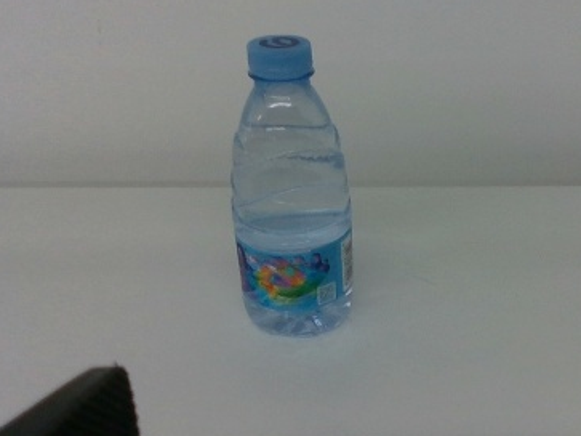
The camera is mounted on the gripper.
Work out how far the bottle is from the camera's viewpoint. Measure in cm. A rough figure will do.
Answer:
36 centimeters.
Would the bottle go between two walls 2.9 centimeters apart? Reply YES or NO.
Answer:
NO.
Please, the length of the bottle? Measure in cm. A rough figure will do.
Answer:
16 centimeters.
